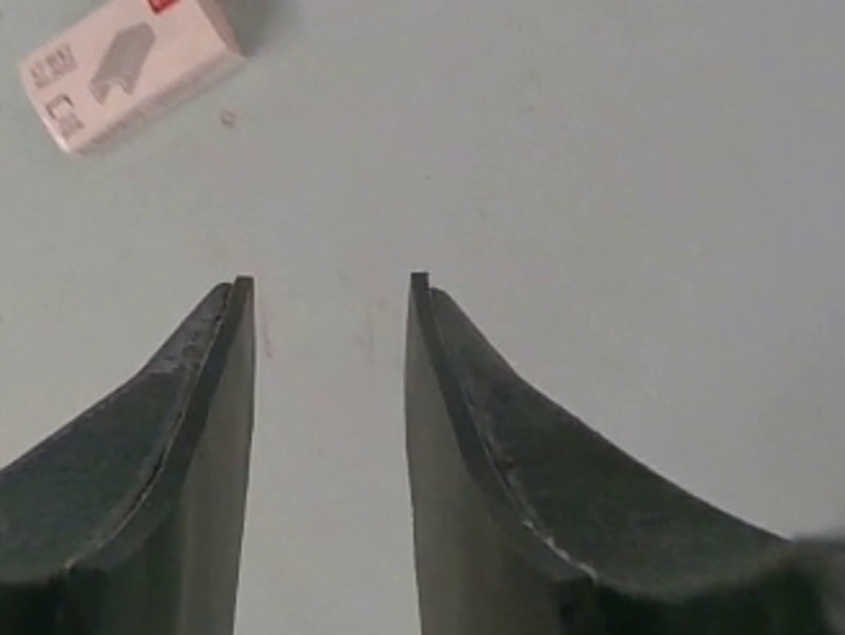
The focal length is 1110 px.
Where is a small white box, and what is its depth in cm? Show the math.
Position in the image: (150, 44)
Opposite edges: (40, 114), (217, 6)
Size in pixels = √((217 - 40)² + (114 - 6)²) = 207 px
Real size ≈ 5.6 cm
Depth = focal length · real size / size in pixels = 1110 · 5.6 / 207 = 30.0 cm
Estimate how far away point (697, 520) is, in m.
0.075
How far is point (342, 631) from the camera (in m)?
0.289
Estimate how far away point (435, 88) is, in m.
0.293
